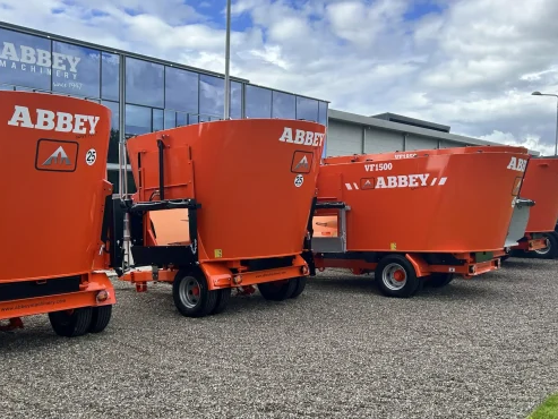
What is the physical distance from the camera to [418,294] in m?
10.3

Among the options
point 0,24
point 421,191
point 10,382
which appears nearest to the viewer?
point 10,382

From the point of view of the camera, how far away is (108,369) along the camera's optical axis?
5.66 meters

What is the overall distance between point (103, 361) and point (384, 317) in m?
4.03

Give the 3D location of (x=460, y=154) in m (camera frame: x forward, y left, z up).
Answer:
(9.41, -3.05, 0.93)

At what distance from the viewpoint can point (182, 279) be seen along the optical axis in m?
8.49

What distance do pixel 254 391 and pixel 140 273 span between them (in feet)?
15.4

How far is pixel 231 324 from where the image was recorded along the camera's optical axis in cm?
778

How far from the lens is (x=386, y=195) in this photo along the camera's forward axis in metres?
10.2

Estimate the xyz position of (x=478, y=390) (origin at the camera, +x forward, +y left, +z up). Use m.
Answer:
(4.91, -1.75, -1.59)

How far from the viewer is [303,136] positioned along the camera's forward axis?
861cm

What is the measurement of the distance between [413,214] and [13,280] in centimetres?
644

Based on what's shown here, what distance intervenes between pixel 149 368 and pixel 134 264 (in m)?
3.37

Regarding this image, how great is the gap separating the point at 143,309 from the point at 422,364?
4808 millimetres

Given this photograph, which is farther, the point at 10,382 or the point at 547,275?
the point at 547,275

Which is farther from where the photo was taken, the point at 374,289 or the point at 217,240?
the point at 374,289

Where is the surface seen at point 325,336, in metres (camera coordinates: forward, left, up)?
(6.96, -0.57, -1.57)

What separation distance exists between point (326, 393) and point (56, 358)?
3024 millimetres

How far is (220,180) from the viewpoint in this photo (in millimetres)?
8080

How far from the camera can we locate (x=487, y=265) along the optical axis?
10.1m

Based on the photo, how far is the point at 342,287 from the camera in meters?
11.4

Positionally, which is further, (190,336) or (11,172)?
(190,336)

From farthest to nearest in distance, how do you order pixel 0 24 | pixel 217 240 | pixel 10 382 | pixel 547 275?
1. pixel 0 24
2. pixel 547 275
3. pixel 217 240
4. pixel 10 382
